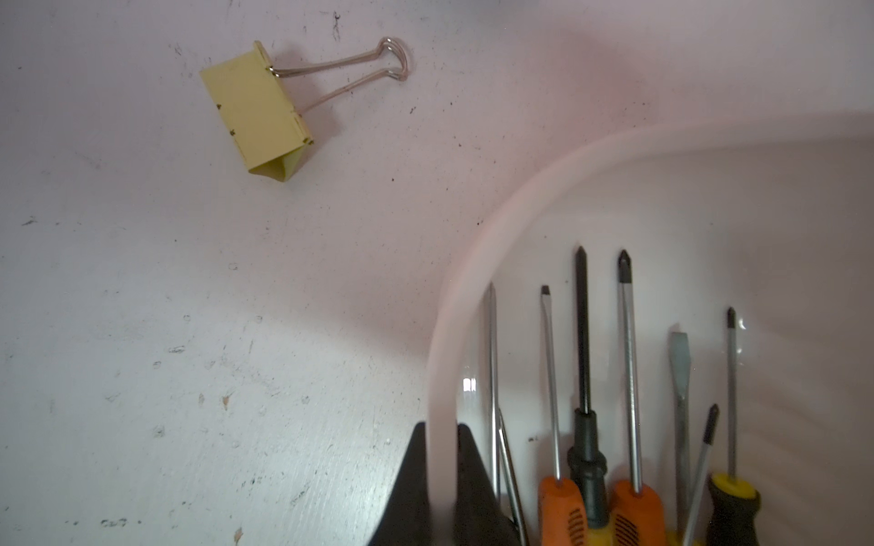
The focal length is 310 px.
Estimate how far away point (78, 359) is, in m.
0.154
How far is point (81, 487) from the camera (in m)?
0.150
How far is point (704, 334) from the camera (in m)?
0.147
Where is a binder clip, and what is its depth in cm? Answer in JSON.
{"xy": [265, 123], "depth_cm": 14.2}
